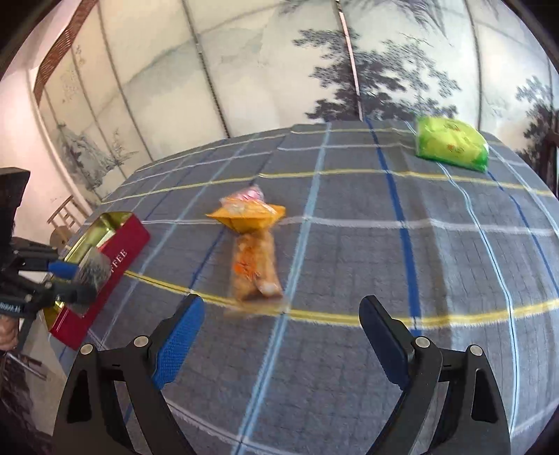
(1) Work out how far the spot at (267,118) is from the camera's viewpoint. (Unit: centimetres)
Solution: Estimated at 67.7 centimetres.
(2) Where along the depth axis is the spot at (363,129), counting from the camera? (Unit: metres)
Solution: Looks like 0.421 metres.
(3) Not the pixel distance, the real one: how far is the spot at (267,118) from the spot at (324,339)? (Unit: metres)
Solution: About 0.732 metres.
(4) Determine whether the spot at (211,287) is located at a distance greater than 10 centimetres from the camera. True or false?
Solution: True.
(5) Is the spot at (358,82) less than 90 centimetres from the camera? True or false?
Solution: True.
